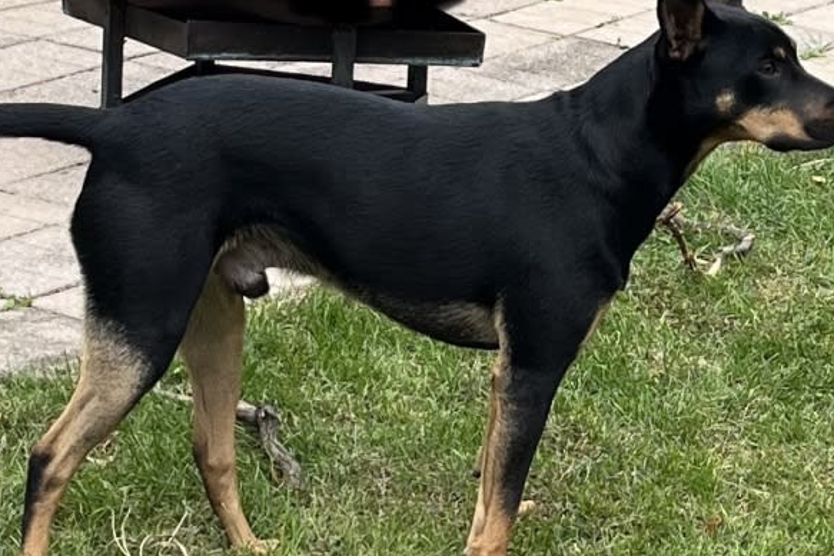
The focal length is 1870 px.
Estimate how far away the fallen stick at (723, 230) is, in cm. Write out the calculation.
Endpoints: (659, 217), (747, 254)
Physical size ≈ 31.5 cm
Size in pixels = √((747 − 659)² + (254 − 217)²) = 95 px
Distance = focal length × physical size ÷ size in pixels = 1870 × 31.5 ÷ 95 = 620.1 cm
